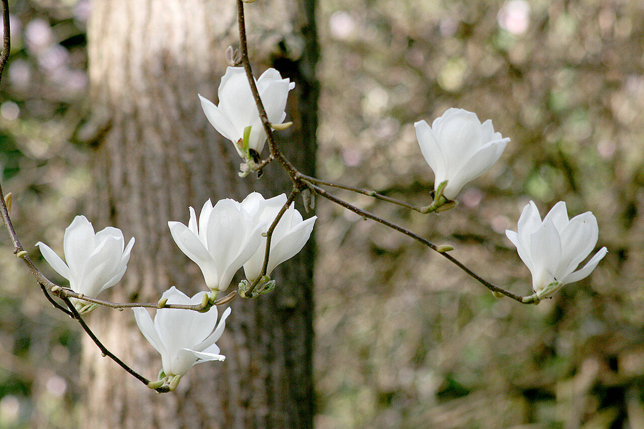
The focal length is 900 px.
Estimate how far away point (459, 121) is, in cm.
77.7
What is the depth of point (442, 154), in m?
0.79
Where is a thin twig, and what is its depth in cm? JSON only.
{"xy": [416, 238], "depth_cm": 74.9}
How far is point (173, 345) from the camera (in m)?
0.80
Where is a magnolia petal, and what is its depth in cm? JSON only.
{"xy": [225, 233], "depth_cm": 74.5}
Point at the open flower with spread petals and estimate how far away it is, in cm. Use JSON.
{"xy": [183, 334], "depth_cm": 79.8}
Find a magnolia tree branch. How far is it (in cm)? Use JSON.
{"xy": [368, 193], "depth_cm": 75.4}
